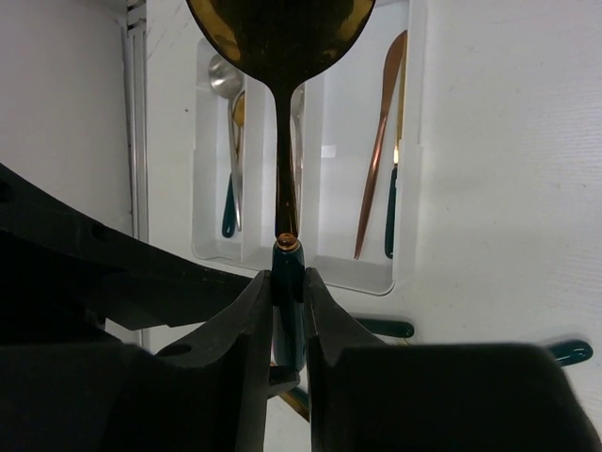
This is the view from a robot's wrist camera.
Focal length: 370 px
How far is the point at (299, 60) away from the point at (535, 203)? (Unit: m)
Straight line: 0.256 meters.
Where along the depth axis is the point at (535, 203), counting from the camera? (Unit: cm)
It's roughly 28.4 centimeters from the lens.
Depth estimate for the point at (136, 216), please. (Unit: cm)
I'd say 63.0 centimeters.
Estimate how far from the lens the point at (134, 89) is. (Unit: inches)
Roughly 23.9 inches from the viewpoint.
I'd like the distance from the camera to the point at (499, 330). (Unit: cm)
Around 30.5 centimeters.
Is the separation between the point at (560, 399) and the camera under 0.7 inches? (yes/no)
no
